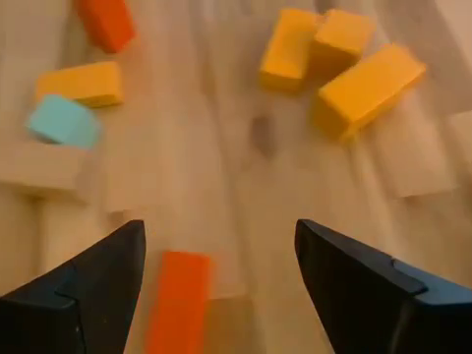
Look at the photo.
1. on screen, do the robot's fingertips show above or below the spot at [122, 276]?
Above
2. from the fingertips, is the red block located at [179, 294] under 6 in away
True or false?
True
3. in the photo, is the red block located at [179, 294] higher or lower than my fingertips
Lower
